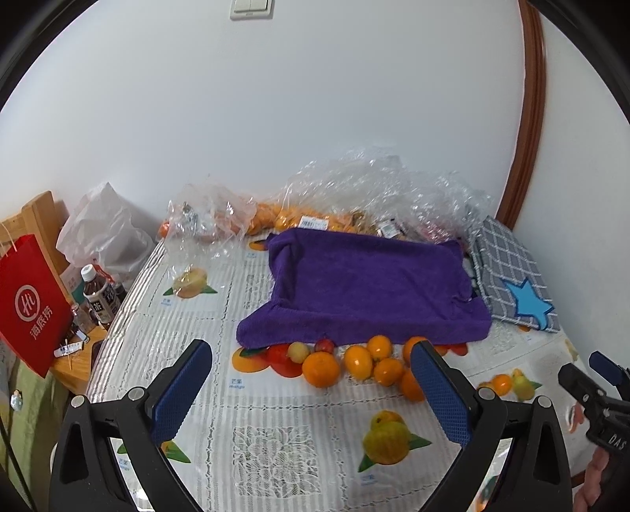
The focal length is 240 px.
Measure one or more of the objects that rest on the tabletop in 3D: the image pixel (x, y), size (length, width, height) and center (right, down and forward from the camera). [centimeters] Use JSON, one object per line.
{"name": "orange fruit", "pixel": [321, 369], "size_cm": [3.6, 3.3, 2.7], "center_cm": [0.6, 12.4, 23.8]}
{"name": "orange fruit", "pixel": [388, 371], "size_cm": [2.8, 2.8, 2.6], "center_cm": [8.2, 13.2, 24.1]}
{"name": "orange fruit", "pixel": [358, 360], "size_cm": [3.8, 2.7, 2.5], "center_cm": [4.8, 12.2, 25.1]}
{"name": "orange fruit", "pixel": [380, 346], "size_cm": [2.7, 2.6, 2.6], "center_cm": [7.6, 11.3, 26.8]}

